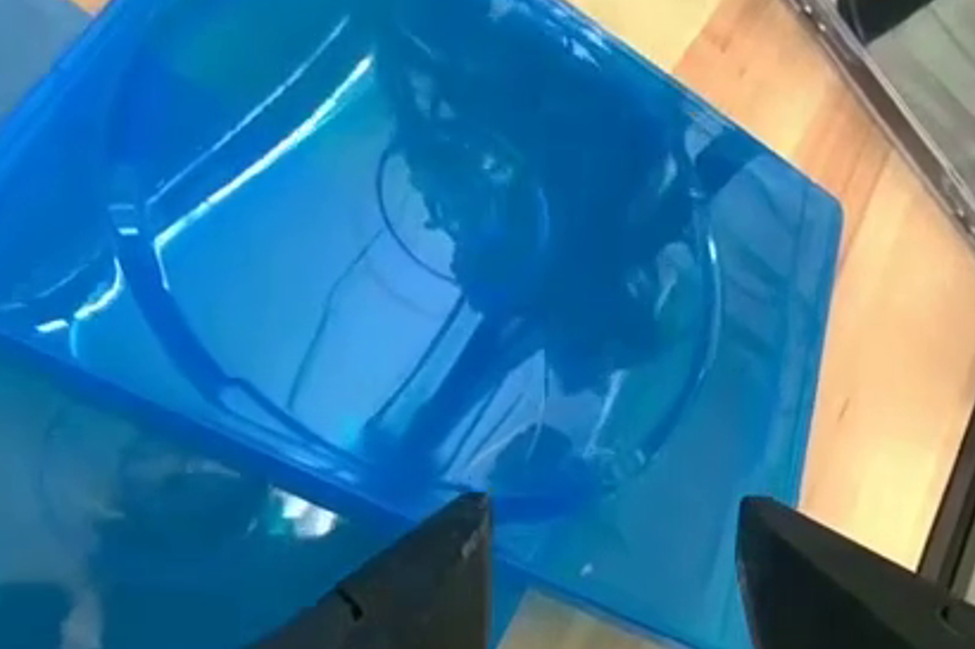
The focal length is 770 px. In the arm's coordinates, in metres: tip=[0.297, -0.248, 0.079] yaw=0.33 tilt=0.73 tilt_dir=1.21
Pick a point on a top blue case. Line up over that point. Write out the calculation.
Top blue case: at (400, 269)
Where the gripper would land: (446, 534)
Gap right in the picture: about -0.017 m
Gap up in the picture: about 0.052 m
Picture right, in the arm's axes = (cos(yaw), sin(yaw)) = (cos(0.33), sin(0.33)) = (0.946, 0.324)
Picture up, in the arm's axes = (-sin(yaw), cos(yaw)) = (-0.324, 0.946)
Move = gap right * picture right + gap up * picture up = -0.017 * (0.946, 0.324) + 0.052 * (-0.324, 0.946) = (-0.033, 0.044) m
Goal = tip + move = (0.297, -0.248) + (-0.033, 0.044) = (0.264, -0.204) m
Distance to move = sqrt((-0.033)^2 + 0.044^2) = 0.055 m
Lined up before moving (within 0.02 m)? 0.055 >= 0.02, so no
